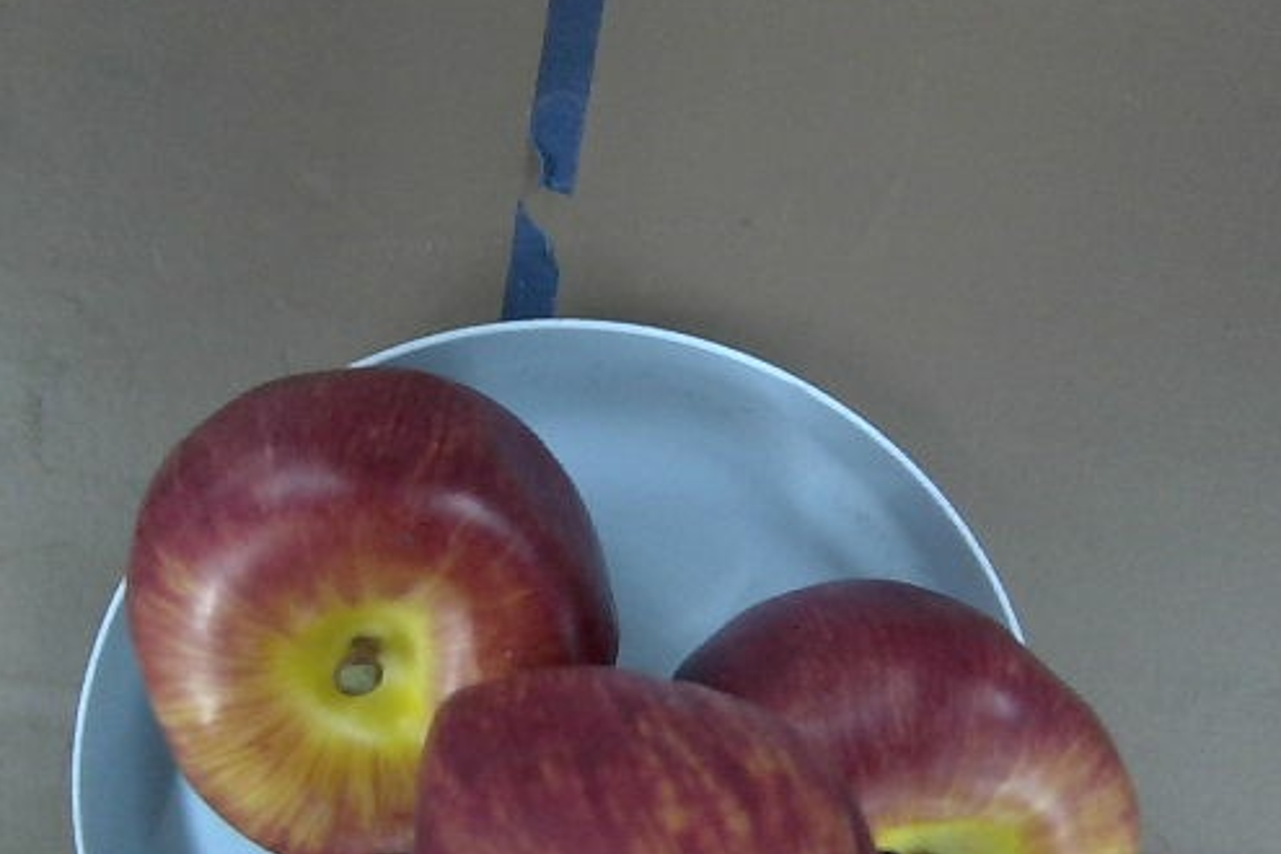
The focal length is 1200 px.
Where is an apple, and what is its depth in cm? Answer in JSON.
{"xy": [363, 547], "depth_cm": 16.5}
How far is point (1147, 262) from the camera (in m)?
0.228
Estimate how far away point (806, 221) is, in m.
0.227
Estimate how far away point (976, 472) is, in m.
0.234
